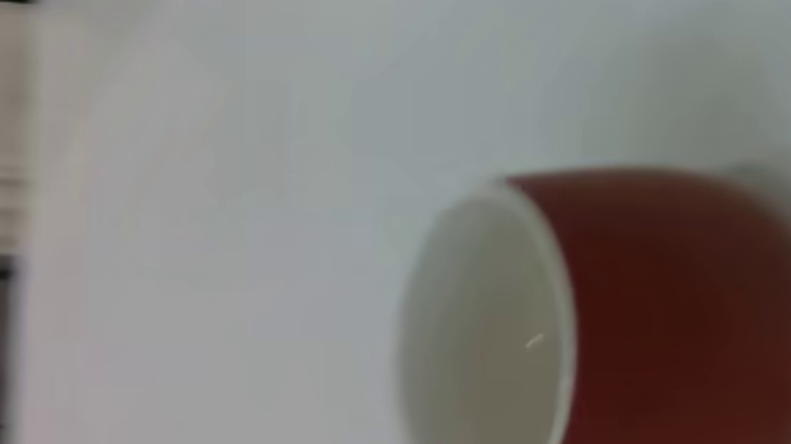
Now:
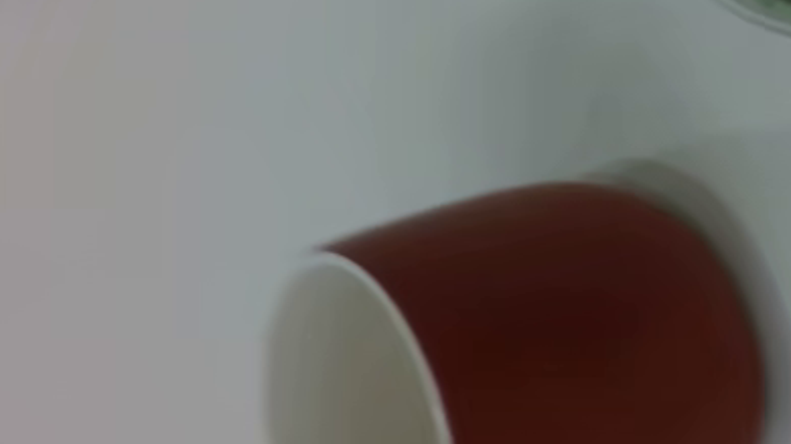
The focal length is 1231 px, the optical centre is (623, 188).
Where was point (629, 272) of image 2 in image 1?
[728, 238]
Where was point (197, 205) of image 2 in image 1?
[319, 188]
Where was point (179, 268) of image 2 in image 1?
[290, 245]
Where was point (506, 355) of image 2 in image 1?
[621, 278]
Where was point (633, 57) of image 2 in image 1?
[748, 74]
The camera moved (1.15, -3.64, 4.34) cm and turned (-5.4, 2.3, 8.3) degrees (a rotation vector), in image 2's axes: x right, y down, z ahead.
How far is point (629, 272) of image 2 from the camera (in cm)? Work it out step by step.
Same point in image 1: (728, 238)
Lens distortion: small
Corrected for the turn = (728, 238) rotated by (5.4, -2.3, -8.3) degrees = (676, 110)
Disparity in y = 110 - 272 = -162 px
Pixels from centre = 110 - 188 = -78 px
Depth = (focal length * move down - pixels from centre * move ahead) / disparity = (1231 * (-3.64) - (-78) * 4.34) / (-162) = (-4480.84 - (-338.52)) / (-162) = -4142.32 / (-162) = 25.6 cm
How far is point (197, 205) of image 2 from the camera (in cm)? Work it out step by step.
Same point in image 1: (319, 188)
Lens distortion: small
Corrected for the turn = (319, 188) rotated by (5.4, -2.3, -8.3) degrees = (260, 120)
Disparity in y = 120 - 205 = -85 px
Pixels from centre = 120 - 188 = -68 px
Depth = (focal length * move down - pixels from centre * move ahead) / disparity = (1231 * (-3.64) - (-68) * 4.34) / (-85) = (-4480.84 - (-295.12)) / (-85) = -4185.72 / (-85) = 49.2 cm
